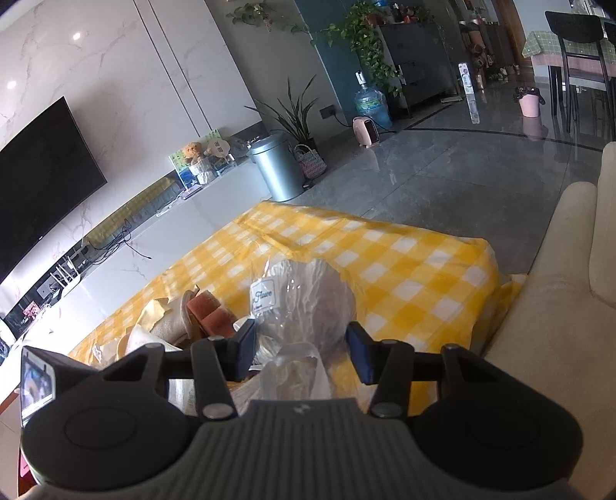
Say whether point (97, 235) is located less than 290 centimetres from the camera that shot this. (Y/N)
Y.
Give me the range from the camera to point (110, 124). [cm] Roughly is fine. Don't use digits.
One hundred forty-one centimetres.
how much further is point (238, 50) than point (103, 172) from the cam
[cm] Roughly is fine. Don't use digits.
Twenty-three centimetres.
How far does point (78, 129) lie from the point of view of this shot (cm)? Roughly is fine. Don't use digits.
One hundred twenty-one centimetres.
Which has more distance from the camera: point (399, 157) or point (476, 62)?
Point (476, 62).
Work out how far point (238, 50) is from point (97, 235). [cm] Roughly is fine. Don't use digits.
One hundred sixty-six centimetres.
